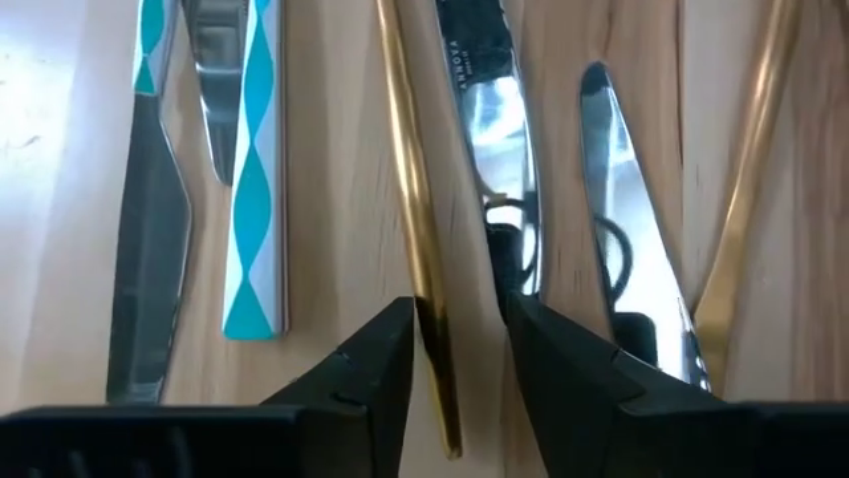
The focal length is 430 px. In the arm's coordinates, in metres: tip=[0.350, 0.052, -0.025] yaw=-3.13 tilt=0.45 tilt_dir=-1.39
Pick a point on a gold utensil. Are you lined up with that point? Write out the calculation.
Gold utensil: pixel (423, 252)
Spot straight below the gripper: (467, 317)
Error right in the picture ≈ -0.010 m
Error up in the picture ≈ 0.015 m
Picture right, in the arm's axes = (cos(yaw), sin(yaw)) = (cos(-3.13), sin(-3.13)) = (-1.000, -0.012)
Picture up, in the arm's axes = (-sin(yaw), cos(yaw)) = (0.012, -1.000)
Move = error right × picture right + error up × picture up = -0.010 × (-1.000, -0.012) + 0.015 × (0.012, -1.000) = (0.010, -0.015) m
Target = tip + move = (0.350, 0.052) + (0.010, -0.015) = (0.360, 0.037) m
Length of the move = √(0.010² + (-0.015)²) = 0.018 m
Lined up (within 0.02 m)? 0.018 < 0.02, so yes
